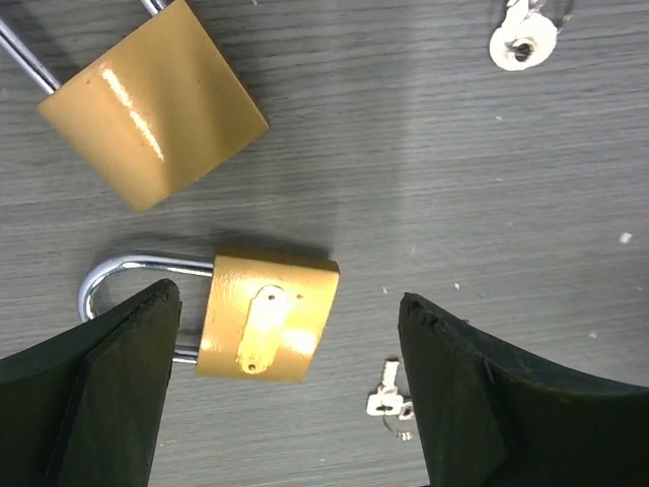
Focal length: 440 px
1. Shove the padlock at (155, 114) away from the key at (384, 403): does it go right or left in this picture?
left
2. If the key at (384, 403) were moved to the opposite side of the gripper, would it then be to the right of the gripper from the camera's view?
no
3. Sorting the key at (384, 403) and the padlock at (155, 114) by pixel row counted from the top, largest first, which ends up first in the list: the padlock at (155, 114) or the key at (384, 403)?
the key
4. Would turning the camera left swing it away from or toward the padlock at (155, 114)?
toward
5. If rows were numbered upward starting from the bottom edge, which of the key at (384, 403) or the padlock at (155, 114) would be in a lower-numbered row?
the key
